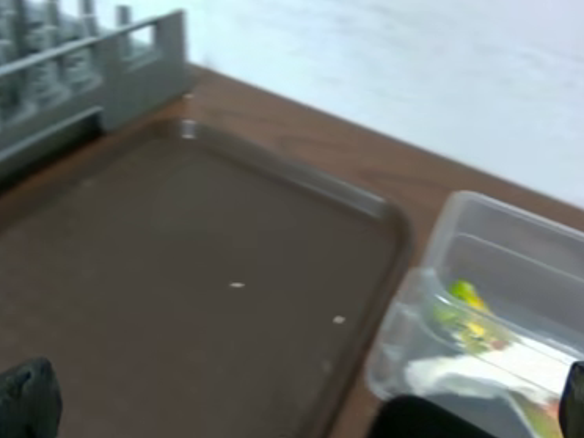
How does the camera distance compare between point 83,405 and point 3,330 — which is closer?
point 83,405

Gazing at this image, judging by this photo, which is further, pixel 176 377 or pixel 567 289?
pixel 567 289

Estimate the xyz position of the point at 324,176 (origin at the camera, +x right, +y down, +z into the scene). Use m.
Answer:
(0.032, -0.042, 0.510)

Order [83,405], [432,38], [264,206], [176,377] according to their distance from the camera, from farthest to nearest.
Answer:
[432,38]
[264,206]
[176,377]
[83,405]

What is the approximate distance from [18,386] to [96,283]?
11.97 inches

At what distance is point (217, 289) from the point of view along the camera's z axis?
0.388 m

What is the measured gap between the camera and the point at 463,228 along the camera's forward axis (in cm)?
37.6

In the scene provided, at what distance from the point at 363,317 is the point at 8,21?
22.23 inches

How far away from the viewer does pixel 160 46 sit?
0.560m

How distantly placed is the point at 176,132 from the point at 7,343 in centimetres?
28.5

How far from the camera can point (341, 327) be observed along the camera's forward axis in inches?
14.89

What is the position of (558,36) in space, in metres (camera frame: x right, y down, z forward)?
(0.266, -0.182, 0.500)

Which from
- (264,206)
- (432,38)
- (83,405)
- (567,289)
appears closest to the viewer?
(83,405)

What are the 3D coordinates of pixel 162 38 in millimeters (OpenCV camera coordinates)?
(-141, -197, 559)

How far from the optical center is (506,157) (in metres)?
0.581

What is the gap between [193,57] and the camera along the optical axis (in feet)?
2.286

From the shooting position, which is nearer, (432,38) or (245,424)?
(245,424)

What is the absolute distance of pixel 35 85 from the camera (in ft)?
1.427

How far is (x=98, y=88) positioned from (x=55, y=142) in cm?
6.8

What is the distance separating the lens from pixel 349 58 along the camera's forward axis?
0.604 meters

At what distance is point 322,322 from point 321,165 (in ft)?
0.718

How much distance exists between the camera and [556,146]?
0.551m

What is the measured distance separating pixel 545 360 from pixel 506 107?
1.116ft
